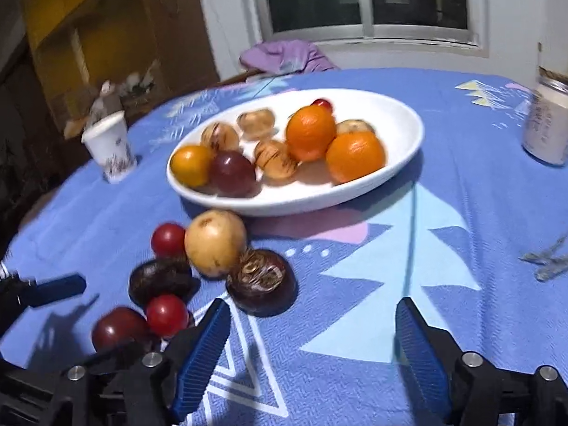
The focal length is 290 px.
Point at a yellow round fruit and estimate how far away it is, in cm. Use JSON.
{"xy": [215, 242], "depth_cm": 17.2}
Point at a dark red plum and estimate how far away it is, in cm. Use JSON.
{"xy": [119, 329], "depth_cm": 12.7}
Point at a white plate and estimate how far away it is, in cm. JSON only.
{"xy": [406, 129], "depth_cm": 26.4}
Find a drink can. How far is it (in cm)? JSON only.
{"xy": [549, 123], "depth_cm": 21.0}
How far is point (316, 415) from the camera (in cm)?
11.6
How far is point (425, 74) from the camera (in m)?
0.484
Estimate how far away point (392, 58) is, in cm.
114.4
